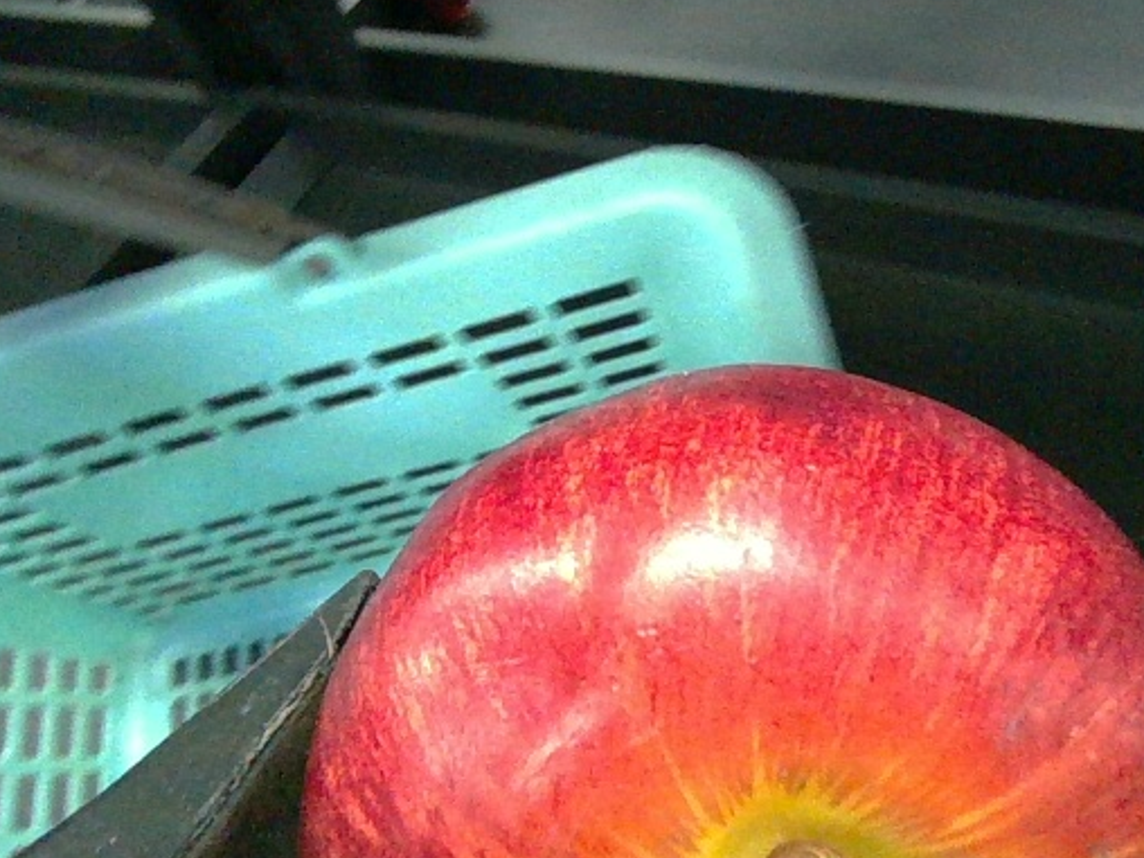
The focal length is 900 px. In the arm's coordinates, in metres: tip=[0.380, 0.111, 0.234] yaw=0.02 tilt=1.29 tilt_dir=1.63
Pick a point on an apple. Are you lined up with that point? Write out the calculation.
Apple: at (762, 649)
Where the gripper would land if lowered straight down: (735, 608)
Offset right in the image: about 0.004 m
Offset up in the image: about -0.023 m
Image right, in the arm's axes = (cos(yaw), sin(yaw)) = (cos(0.02), sin(0.02)) = (1.000, 0.020)
Image up, in the arm's axes = (-sin(yaw), cos(yaw)) = (-0.020, 1.000)
Move = offset right * image right + offset up * image up = 0.004 * (1.000, 0.020) + (-0.023) * (-0.020, 1.000) = (0.004, -0.023) m
Target = tip + move = (0.380, 0.111) + (0.004, -0.023) = (0.384, 0.088) m
Length of the move = sqrt(0.004^2 + (-0.023)^2) = 0.023 m
Lined up (within 0.02 m)? 0.023 >= 0.02, so no
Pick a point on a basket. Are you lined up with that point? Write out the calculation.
Basket: at (185, 442)
Where the gripper would land if lowered straight down: (735, 608)
Offset right in the image: about -0.194 m
Offset up in the image: about 0.153 m
Image right, in the arm's axes = (cos(yaw), sin(yaw)) = (cos(0.02), sin(0.02)) = (1.000, 0.020)
Image up, in the arm's axes = (-sin(yaw), cos(yaw)) = (-0.020, 1.000)
Move = offset right * image right + offset up * image up = -0.194 * (1.000, 0.020) + 0.153 * (-0.020, 1.000) = (-0.197, 0.149) m
Target = tip + move = (0.380, 0.111) + (-0.197, 0.149) = (0.183, 0.260) m
Length of the move = sqrt((-0.197)^2 + 0.149^2) = 0.247 m
Lined up (within 0.02 m)? 0.247 >= 0.02, so no
